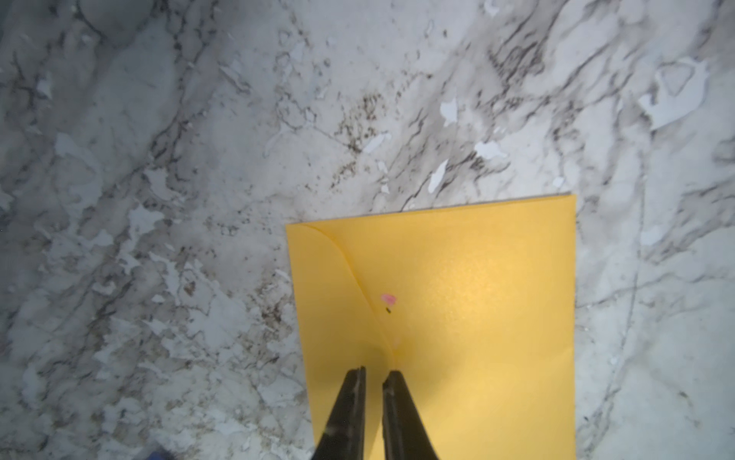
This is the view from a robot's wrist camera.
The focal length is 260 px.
(1) Relative to my gripper, is the yellow envelope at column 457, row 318 on the left or the right?
Solution: right
(2) Tell me the along-axis distance from the gripper's tips to the yellow envelope. Roughly is fine. Write numbers in words.
Solution: twelve millimetres
